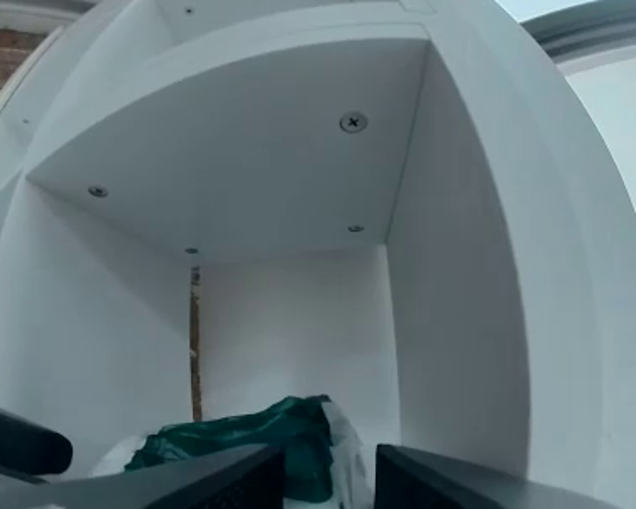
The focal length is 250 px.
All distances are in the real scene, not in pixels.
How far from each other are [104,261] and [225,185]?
12.8 cm

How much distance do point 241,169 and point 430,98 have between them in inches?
4.76

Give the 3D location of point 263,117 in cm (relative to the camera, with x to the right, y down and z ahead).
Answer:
(-2.9, -7.5, 13.6)

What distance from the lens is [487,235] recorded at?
0.072 m

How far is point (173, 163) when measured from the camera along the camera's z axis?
15.8 centimetres

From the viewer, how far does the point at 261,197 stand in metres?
0.205

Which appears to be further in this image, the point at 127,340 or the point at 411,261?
the point at 127,340

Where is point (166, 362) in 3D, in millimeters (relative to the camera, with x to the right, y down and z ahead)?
(-170, 112, 241)

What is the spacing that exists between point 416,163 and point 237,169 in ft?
0.372

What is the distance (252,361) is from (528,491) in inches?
12.34

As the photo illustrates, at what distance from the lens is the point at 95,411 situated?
5.49 inches

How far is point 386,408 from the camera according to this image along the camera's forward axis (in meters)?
0.265

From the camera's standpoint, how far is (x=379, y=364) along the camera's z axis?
0.283 metres

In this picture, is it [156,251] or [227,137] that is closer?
[227,137]

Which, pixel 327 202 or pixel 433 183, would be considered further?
pixel 327 202

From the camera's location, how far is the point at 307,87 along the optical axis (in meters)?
0.121

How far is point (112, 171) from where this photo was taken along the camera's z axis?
151mm
